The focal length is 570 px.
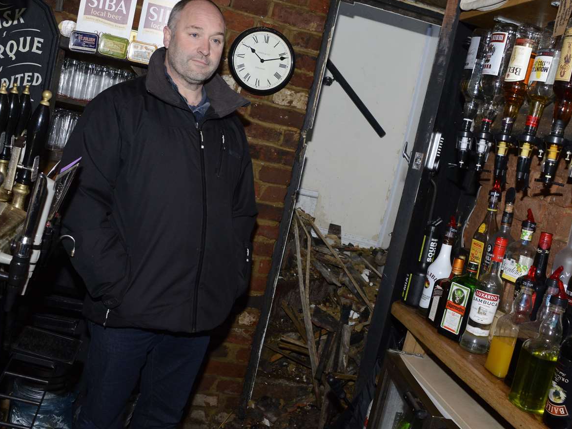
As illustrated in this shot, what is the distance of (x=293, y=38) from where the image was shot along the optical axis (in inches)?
112

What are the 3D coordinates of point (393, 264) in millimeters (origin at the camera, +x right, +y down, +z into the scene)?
(455, 212, 2386)

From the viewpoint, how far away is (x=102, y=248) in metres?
1.91

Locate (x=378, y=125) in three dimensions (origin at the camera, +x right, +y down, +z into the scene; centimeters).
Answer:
(78, -75, 478)

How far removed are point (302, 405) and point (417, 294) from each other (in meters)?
1.53

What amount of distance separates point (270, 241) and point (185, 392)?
3.31 ft

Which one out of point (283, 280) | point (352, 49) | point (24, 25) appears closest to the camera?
point (24, 25)

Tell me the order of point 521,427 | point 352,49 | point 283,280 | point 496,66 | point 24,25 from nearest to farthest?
1. point 521,427
2. point 496,66
3. point 24,25
4. point 283,280
5. point 352,49

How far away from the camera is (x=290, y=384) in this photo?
351 cm

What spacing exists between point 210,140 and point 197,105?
0.52 feet

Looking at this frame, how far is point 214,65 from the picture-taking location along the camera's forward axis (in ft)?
6.96

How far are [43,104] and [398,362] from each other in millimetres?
1412

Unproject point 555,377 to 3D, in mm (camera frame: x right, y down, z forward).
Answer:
(656, 396, 1367)

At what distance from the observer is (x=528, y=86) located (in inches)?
70.6

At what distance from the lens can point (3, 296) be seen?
1.66m

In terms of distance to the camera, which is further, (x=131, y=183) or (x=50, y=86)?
(x=50, y=86)

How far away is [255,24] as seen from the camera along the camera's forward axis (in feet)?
9.20

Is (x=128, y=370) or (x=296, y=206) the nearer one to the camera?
(x=128, y=370)

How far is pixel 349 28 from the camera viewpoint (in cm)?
462

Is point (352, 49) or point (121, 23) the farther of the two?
point (352, 49)

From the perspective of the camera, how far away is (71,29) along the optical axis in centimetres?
262

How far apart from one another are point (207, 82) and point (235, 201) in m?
0.49

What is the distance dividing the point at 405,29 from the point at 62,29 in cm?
300
